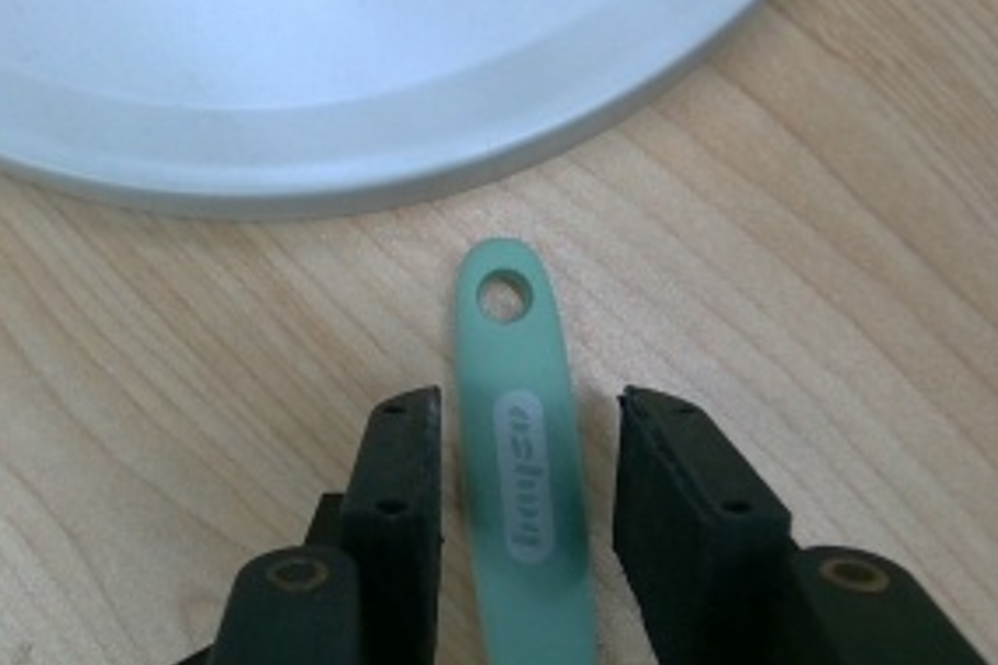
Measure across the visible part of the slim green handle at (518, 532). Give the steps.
Physical span ≈ 1.7 cm
Endpoints: (470, 537), (585, 526)
Apparent span = sqrt((585 - 470)^2 + (537 - 526)^2) = 116 px
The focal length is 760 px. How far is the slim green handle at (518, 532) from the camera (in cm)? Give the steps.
Distance = focal length * physical span / apparent span = 760 * 1.7 / 116 = 11.1 cm
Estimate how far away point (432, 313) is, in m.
0.12
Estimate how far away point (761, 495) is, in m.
0.07
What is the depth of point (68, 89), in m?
0.10
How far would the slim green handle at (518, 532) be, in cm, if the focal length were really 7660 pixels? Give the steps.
Distance = focal length * physical span / apparent span = 7660 * 1.7 / 116 = 112.3 cm
